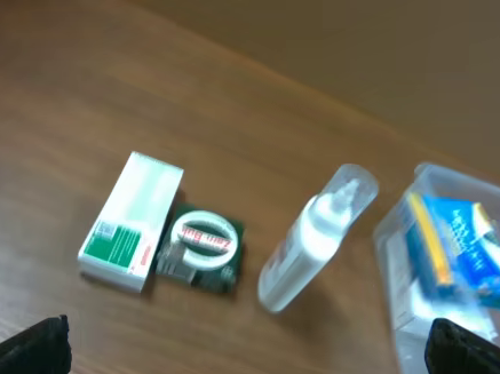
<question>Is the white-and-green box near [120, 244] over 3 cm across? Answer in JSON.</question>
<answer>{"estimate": true}</answer>
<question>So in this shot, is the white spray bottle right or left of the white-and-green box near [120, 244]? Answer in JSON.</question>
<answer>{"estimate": "right"}</answer>
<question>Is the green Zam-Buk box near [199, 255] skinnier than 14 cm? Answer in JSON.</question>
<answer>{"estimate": true}</answer>
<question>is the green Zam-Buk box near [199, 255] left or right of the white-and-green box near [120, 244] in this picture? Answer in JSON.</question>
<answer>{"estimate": "right"}</answer>
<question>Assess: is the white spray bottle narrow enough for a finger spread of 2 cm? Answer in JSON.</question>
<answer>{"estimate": false}</answer>
